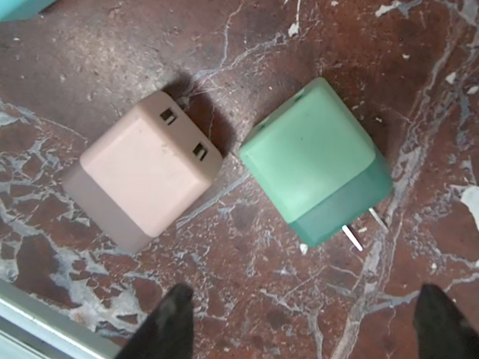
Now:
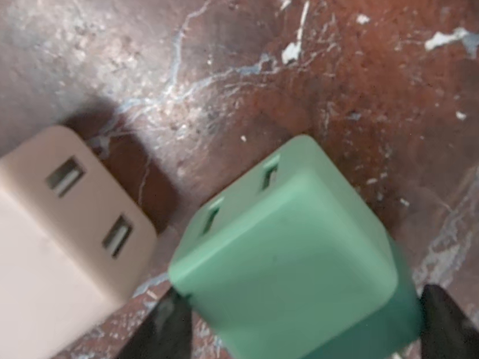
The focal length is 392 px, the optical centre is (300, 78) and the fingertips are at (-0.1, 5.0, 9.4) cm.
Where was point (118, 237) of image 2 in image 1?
[200, 153]
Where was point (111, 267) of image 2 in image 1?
[199, 164]
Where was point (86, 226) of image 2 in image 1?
[183, 142]
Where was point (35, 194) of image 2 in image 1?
[156, 121]
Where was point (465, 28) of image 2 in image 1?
[399, 0]
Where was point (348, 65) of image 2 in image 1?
[329, 33]
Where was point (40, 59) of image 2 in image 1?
[147, 52]
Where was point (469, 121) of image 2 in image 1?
[412, 59]
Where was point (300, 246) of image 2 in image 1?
[316, 131]
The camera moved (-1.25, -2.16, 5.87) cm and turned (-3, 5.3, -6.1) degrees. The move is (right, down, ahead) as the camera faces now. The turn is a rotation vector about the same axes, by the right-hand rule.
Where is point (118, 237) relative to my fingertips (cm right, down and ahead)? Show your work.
In image 1: (200, 153)
Lens distortion: small
Without the rotation = (200, 153) rotated by (3, -5.3, 6.1) degrees = (155, 121)
Disparity in y = 121 - 237 = -116 px
Pixels from centre = 121 - 78 = 43 px
Depth = (focal length * move down - pixels from centre * move ahead) / disparity = (392 * (-2.16) - 43 * 5.87) / (-116) = (-846.72 - 252.41) / (-116) = -1099.13 / (-116) = 9.5 cm
Right of the camera: about -4.4 cm
Down from the camera: about 3.6 cm
Offset = (right, down, depth) - fingertips = (-4.4, 3.6, 9.5) - (-0.1, 5.0, 9.4) = (-4.3, -1.4, 0.1) cm
If I closed now, would that point be between the fingertips? maybe
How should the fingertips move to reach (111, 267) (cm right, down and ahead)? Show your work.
In image 1: (199, 164)
Lens distortion: small
Without the rotation = (199, 164) rotated by (3, -5.3, 6.1) degrees = (153, 132)
Disparity in y = 132 - 267 = -135 px
Pixels from centre = 132 - 78 = 54 px
Depth = (focal length * move down - pixels from centre * move ahead) / disparity = (392 * (-2.16) - 54 * 5.87) / (-135) = (-846.72 - 316.98) / (-135) = -1163.7 / (-135) = 8.6 cm
Right of the camera: about -4.1 cm
Down from the camera: about 3.9 cm
Offset = (right, down, depth) - fingertips = (-4.1, 3.9, 8.6) - (-0.1, 5.0, 9.4) = (-4.0, -1.1, -0.8) cm
If I closed now, would that point be between the fingertips? maybe
